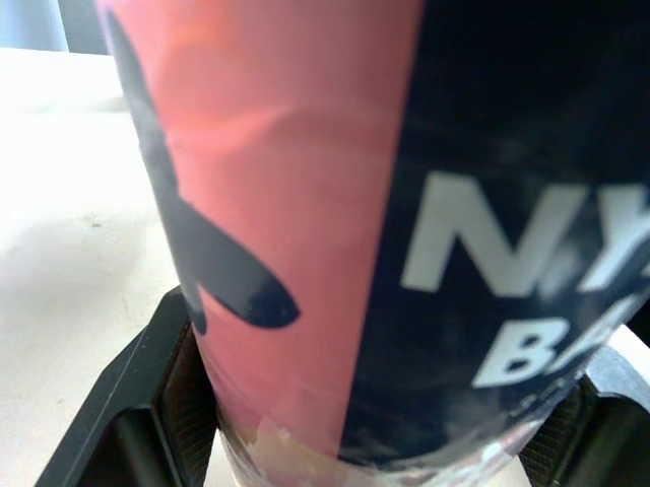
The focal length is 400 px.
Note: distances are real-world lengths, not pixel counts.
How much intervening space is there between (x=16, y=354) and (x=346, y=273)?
149 millimetres

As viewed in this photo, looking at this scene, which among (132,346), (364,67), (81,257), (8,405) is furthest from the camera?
(81,257)

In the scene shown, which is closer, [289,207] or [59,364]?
[289,207]

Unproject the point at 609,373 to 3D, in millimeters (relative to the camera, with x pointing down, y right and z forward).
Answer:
(20, 43, 59)

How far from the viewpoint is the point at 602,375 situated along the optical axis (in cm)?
5.9

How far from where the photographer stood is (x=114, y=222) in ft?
0.694

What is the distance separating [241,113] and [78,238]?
0.197m

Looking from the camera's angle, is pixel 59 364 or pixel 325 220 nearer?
pixel 325 220

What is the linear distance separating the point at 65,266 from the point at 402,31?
195mm

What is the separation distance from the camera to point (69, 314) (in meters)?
0.154

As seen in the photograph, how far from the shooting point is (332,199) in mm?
39

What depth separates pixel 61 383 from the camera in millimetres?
129

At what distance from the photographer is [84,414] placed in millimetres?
56

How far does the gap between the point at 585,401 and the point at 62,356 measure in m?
0.153

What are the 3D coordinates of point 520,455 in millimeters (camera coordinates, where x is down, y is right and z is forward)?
(40, 37, 75)

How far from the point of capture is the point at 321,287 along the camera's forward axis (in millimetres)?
44

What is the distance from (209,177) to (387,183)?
19 millimetres

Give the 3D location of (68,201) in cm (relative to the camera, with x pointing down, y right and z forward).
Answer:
(-2.4, -14.8, 22.6)

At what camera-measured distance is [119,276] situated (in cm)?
17.6

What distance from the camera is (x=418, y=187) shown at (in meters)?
0.037

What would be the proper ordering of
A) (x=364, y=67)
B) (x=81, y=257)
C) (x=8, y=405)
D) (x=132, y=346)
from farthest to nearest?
(x=81, y=257), (x=8, y=405), (x=132, y=346), (x=364, y=67)

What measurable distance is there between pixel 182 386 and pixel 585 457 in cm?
6.4

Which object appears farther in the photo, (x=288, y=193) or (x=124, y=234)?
(x=124, y=234)
